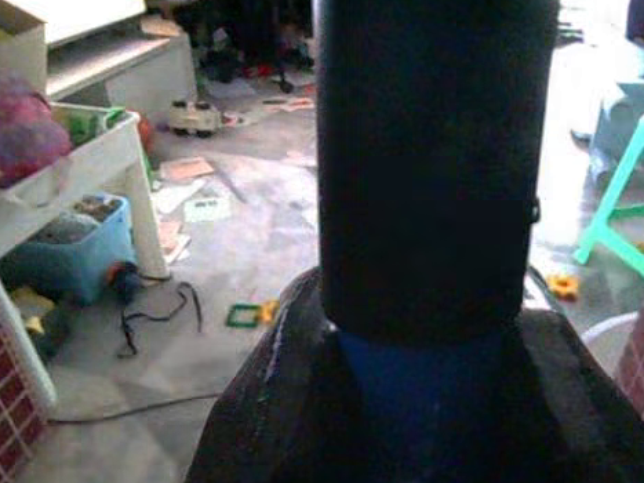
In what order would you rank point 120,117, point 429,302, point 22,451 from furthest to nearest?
point 120,117 → point 22,451 → point 429,302

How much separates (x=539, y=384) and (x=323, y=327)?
0.026m

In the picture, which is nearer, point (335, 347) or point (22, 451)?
point (335, 347)

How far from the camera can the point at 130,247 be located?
48.37 inches

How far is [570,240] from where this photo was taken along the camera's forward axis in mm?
1260

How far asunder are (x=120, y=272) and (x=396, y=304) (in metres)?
1.163

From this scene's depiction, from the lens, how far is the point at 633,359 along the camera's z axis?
569 mm

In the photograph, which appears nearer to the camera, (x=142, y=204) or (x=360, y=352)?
(x=360, y=352)

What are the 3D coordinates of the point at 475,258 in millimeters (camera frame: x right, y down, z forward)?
(16, 2, 57)

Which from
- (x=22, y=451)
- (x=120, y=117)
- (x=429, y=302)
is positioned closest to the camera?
(x=429, y=302)

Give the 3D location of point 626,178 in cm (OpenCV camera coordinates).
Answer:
(60.6, -12.6, 107.2)

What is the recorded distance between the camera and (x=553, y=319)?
7.5 centimetres

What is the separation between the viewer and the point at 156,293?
3.904ft

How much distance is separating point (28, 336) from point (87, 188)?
26.6 centimetres

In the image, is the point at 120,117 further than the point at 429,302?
Yes

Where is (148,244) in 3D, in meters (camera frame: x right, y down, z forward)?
(-0.352, 0.008, 1.174)

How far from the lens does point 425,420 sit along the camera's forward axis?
6.4 cm

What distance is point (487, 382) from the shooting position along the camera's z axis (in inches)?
2.53

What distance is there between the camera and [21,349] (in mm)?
868

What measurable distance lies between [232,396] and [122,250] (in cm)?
119.7

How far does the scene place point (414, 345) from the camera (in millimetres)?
61

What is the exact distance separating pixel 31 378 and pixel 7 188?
29.1 centimetres
